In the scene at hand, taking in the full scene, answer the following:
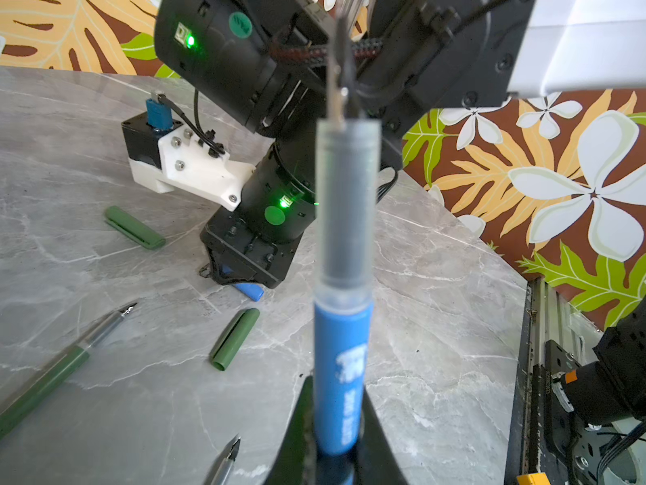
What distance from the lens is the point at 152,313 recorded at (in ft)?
0.783

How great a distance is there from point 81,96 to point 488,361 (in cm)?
63.9

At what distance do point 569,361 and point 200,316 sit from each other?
56.6cm

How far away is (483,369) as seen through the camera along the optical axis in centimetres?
36.1

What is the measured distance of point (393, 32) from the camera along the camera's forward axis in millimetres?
109

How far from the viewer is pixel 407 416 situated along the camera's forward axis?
276 millimetres

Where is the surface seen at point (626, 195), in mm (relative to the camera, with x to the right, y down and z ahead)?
(562, -81, 483)

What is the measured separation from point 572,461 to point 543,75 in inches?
16.17

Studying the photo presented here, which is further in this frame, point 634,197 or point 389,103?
point 634,197

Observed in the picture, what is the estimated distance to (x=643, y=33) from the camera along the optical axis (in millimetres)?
101

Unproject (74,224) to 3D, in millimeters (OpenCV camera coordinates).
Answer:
(-228, -15, 257)

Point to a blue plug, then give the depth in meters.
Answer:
(158, 113), 0.183 meters

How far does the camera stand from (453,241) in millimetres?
550

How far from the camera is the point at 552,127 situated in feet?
1.692

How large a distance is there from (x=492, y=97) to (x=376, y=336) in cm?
26.3

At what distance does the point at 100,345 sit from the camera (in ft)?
0.691

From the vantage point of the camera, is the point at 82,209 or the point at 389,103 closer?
the point at 389,103

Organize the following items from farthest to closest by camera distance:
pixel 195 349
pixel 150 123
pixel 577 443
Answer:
pixel 577 443
pixel 195 349
pixel 150 123

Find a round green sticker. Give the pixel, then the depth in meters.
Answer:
(275, 215), 0.190 meters
